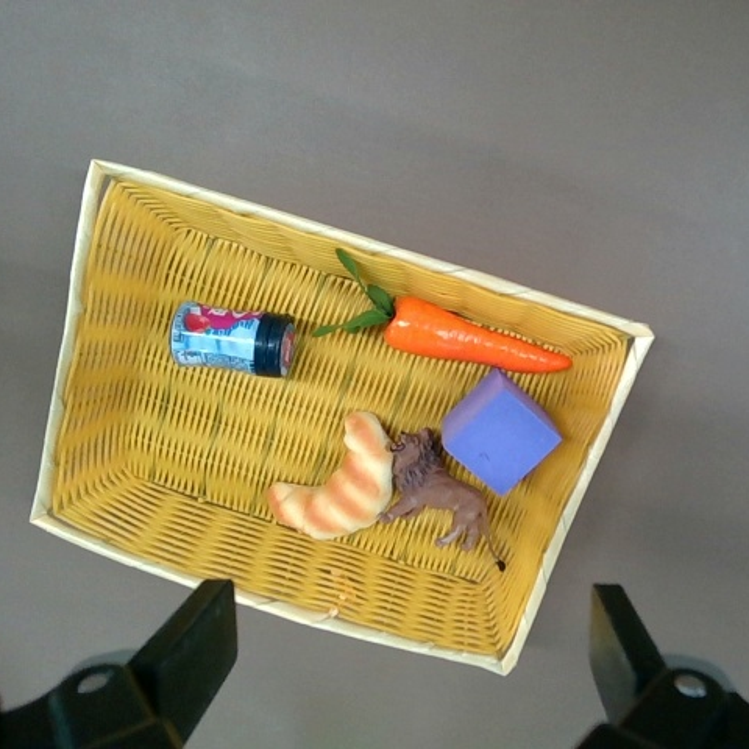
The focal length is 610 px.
### What's the remaining forward stroke to the orange carrot located at column 422, row 328, in millimeters? Number only.
282

### What's the remaining forward stroke to the yellow basket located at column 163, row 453, in millimeters? Number only.
328

### Going by the picture from the wrist, should the gripper shift up or shift down to point at the orange carrot located at column 422, row 328?
up

### So is the yellow basket left of the fingers, or right of them?
left

